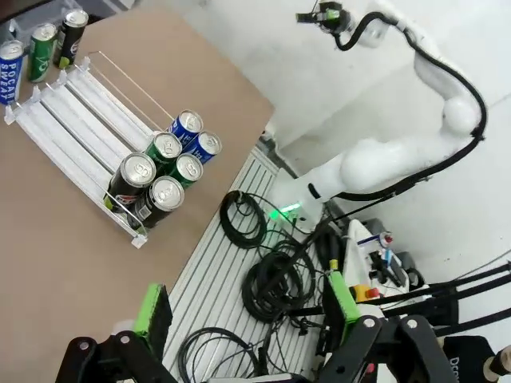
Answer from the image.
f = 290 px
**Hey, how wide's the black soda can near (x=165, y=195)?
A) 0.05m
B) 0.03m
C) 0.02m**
A

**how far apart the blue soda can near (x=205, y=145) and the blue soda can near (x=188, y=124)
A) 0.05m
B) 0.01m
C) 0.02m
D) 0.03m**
A

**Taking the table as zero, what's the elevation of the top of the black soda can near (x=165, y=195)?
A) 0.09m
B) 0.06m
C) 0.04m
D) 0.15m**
D

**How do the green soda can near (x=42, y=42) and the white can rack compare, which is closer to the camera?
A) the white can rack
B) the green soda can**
B

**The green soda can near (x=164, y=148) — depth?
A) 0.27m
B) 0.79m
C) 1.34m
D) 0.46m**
D

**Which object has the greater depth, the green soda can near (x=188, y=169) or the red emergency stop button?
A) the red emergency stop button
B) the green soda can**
A

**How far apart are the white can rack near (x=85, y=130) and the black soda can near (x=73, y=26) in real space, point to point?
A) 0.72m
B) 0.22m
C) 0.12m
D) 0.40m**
B

